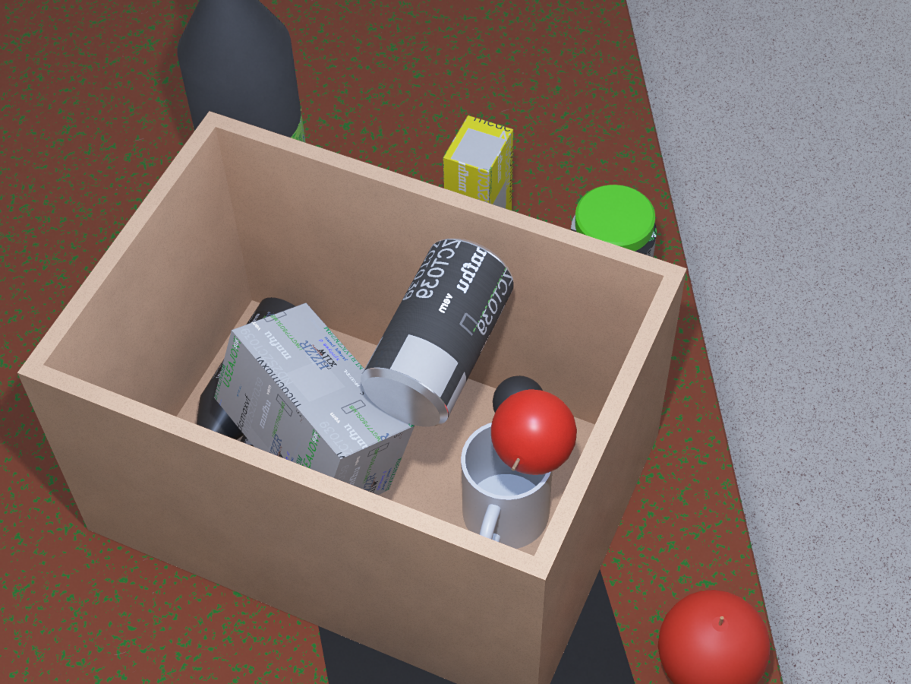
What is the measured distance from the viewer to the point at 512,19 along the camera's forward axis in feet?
4.992

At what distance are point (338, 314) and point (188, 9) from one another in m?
0.442

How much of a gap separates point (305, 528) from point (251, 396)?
0.123 m

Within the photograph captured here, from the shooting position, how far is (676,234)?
1.359 m

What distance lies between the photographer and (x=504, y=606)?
0.976 meters

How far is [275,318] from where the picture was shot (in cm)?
110.2

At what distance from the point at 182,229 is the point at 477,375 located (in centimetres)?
27.4

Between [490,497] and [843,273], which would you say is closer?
[490,497]

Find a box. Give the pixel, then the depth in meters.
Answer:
(309,400), 1.055 meters

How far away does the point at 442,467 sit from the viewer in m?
1.219

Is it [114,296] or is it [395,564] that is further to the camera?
[114,296]

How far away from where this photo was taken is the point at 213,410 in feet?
3.940

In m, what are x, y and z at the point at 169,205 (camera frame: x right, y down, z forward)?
(-0.209, -0.100, 1.114)

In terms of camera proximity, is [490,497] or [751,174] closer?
[490,497]

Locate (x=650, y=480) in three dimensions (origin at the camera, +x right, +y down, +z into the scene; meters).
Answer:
(0.156, 0.111, 1.214)

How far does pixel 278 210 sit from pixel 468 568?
372 millimetres

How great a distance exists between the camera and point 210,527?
1083 millimetres

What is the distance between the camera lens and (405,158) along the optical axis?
141.7 centimetres
